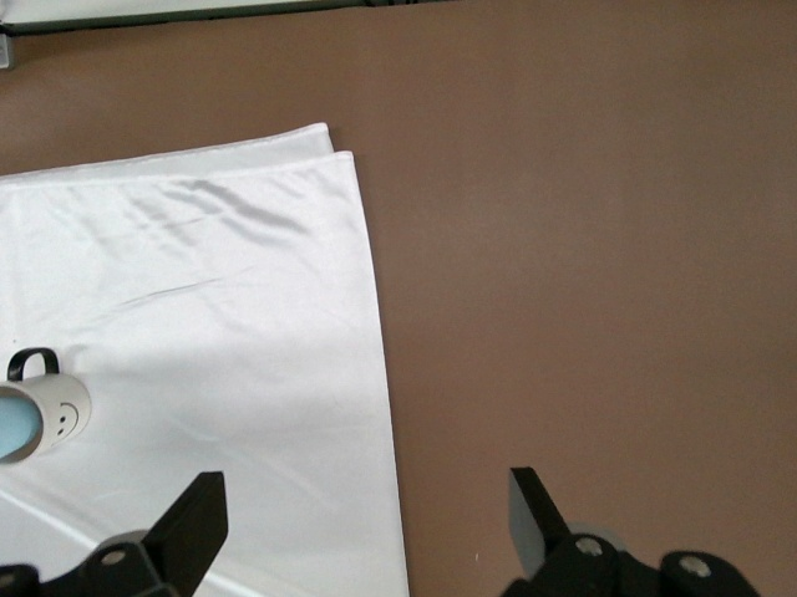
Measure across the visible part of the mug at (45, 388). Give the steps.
Actual span ≈ 12.0 cm
Edge pixels: (45, 348), (45, 449)
Apparent span = 449 - 348 = 101 px
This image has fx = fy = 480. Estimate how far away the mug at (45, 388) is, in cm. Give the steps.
Depth = focal length × actual span / apparent span = 480 × 12.0 / 101 = 57.0 cm
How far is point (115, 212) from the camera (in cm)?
59.6
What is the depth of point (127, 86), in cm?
59.5
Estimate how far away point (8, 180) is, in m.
0.60
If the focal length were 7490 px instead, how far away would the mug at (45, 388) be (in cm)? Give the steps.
Depth = focal length × actual span / apparent span = 7490 × 12.0 / 101 = 889.9 cm
